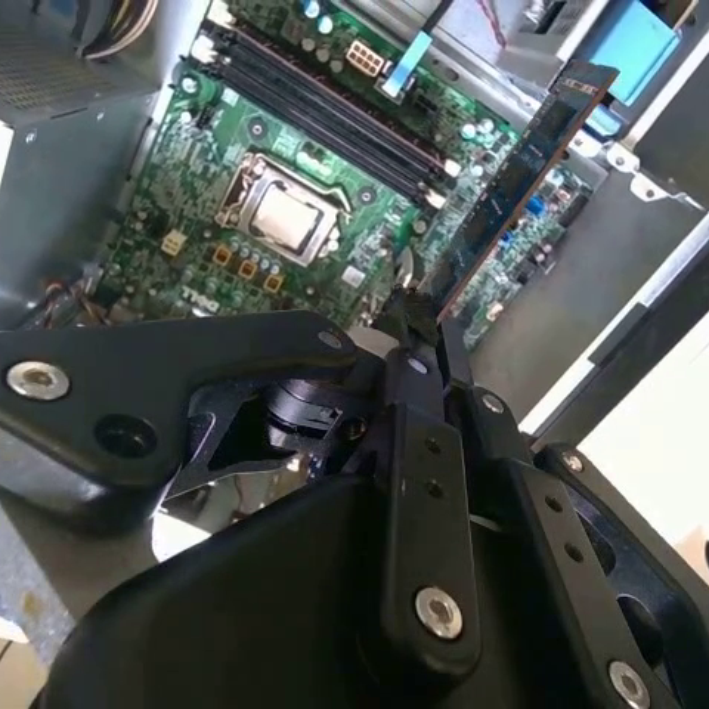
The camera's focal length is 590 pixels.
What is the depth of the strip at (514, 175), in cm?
14.6
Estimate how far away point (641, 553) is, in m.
0.10
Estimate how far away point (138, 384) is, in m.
0.08
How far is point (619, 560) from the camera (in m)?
0.10
